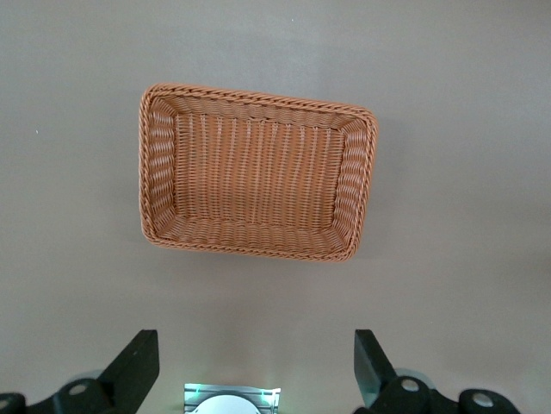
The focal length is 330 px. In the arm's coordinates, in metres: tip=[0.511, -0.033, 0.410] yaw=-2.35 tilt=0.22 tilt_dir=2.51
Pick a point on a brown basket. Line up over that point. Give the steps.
Brown basket: at (250, 172)
Going straight down, the gripper lands at: (263, 174)
Gap right in the image ≈ -0.022 m
Gap up in the image ≈ 0.004 m
Image right, in the arm's axes = (cos(yaw), sin(yaw)) = (cos(-2.35), sin(-2.35)) = (-0.703, -0.711)
Image up, in the arm's axes = (-sin(yaw), cos(yaw)) = (0.711, -0.703)
Move = gap right × image right + gap up × image up = -0.022 × (-0.703, -0.711) + 0.004 × (0.711, -0.703) = (0.018, 0.013) m
Goal = tip + move = (0.511, -0.033) + (0.018, 0.013) = (0.529, -0.020) m
Length of the move = √(0.018² + 0.013²) = 0.022 m
Lined up before the move (within 0.02 m)? 0.022 ≥ 0.02, so no
